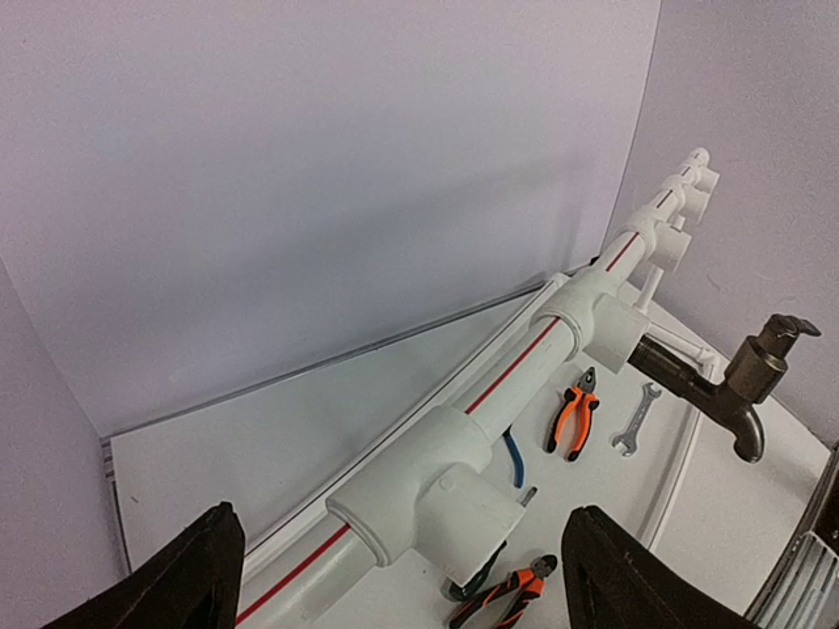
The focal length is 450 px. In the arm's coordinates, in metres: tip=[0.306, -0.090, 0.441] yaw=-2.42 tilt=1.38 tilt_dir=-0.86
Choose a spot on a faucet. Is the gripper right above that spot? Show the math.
Faucet: pixel (755, 367)
Spot straight below the gripper: below the picture
Error right in the picture ~ 0.178 m
Error up in the picture ~ 0.081 m
Picture right, in the arm's axes = (cos(yaw), sin(yaw)) = (cos(-2.42), sin(-2.42)) = (-0.751, -0.661)
Picture up, in the arm's axes = (-sin(yaw), cos(yaw)) = (0.661, -0.751)
Move = error right * picture right + error up * picture up = 0.178 * (-0.751, -0.661) + 0.081 * (0.661, -0.751) = (-0.080, -0.178) m
New position = tip + move = (0.306, -0.090) + (-0.080, -0.178) = (0.226, -0.268) m
Distance to move = sqrt((-0.080)**2 + (-0.178)**2) = 0.195 m
Lined up (within 0.02 m)? 0.195 >= 0.02, so no
